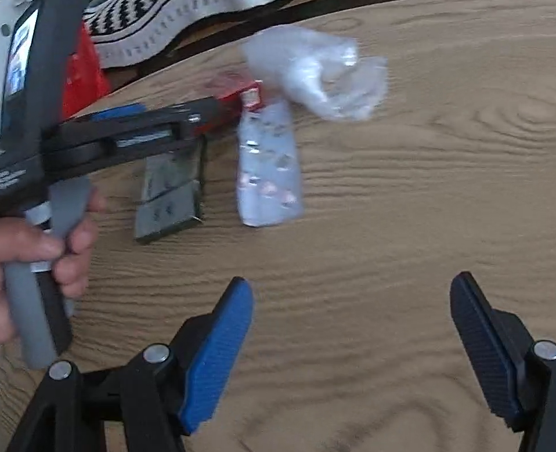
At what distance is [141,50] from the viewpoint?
3.072 ft

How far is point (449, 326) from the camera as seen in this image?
0.460ft

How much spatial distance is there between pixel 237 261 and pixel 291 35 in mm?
195

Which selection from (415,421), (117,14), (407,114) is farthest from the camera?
(117,14)

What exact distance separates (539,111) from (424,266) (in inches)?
5.17

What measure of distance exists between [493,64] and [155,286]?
28.7 centimetres

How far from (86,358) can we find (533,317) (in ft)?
0.898

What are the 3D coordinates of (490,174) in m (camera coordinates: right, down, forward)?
(0.115, -0.027, 0.168)

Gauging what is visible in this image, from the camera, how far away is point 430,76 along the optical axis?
0.741 ft

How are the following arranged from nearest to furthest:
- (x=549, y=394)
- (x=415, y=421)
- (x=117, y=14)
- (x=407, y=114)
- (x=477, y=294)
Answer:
(x=549, y=394), (x=477, y=294), (x=415, y=421), (x=407, y=114), (x=117, y=14)

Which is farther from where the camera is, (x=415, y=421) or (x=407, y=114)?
(x=407, y=114)

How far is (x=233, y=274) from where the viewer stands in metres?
0.204

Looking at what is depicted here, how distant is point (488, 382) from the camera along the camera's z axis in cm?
7.2

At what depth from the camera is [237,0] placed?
0.783 m

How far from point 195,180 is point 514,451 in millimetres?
239

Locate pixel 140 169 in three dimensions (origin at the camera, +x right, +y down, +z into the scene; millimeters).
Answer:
(-128, -48, 308)

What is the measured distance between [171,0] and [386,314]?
3.254 ft

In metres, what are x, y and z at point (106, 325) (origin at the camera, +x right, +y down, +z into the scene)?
(-0.124, 0.071, 0.226)

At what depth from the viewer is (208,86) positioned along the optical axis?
0.335 m

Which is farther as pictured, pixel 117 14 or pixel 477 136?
pixel 117 14

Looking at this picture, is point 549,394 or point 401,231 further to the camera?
point 401,231

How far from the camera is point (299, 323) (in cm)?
17.2

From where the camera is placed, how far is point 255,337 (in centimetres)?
17.8
